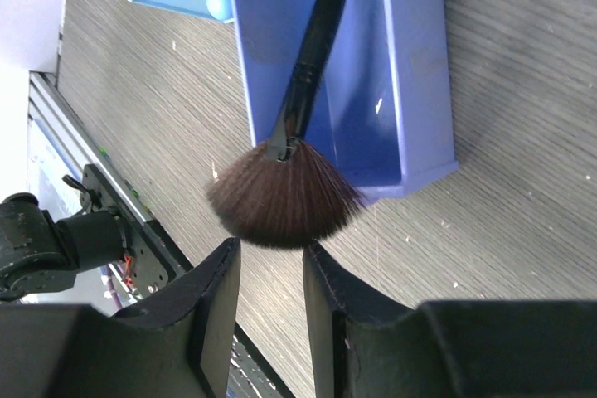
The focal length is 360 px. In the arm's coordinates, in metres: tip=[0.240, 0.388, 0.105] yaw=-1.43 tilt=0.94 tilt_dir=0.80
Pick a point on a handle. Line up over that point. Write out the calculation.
Handle: pixel (306, 75)
Going straight down, the gripper lands at: (269, 246)
Offset right in the image ≈ -0.001 m
Offset up in the image ≈ 0.072 m
Image right, in the arm's axes = (cos(yaw), sin(yaw)) = (cos(-1.43), sin(-1.43)) = (0.140, -0.990)
Image up, in the arm's axes = (-sin(yaw), cos(yaw)) = (0.990, 0.140)
Move = offset right × image right + offset up × image up = -0.001 × (0.140, -0.990) + 0.072 × (0.990, 0.140) = (0.071, 0.011) m
New position = tip + move = (0.240, 0.388) + (0.071, 0.011) = (0.311, 0.399) m
Distance to move = √(0.071² + 0.011²) = 0.072 m
Already lined up (within 0.02 m)? 0.072 ≥ 0.02, so no
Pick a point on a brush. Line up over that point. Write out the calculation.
Brush: pixel (284, 201)
Going straight down, the gripper lands at: (269, 246)
Offset right in the image ≈ 0.005 m
Offset up in the image ≈ 0.019 m
Image right, in the arm's axes = (cos(yaw), sin(yaw)) = (cos(-1.43), sin(-1.43)) = (0.140, -0.990)
Image up, in the arm's axes = (-sin(yaw), cos(yaw)) = (0.990, 0.140)
Move = offset right × image right + offset up × image up = 0.005 × (0.140, -0.990) + 0.019 × (0.990, 0.140) = (0.020, -0.002) m
New position = tip + move = (0.240, 0.388) + (0.020, -0.002) = (0.260, 0.386) m
Distance to move = √(0.020² + (-0.002)²) = 0.02010 m
Already lined up (within 0.02 m)? 0.02010 ≥ 0.02, so no
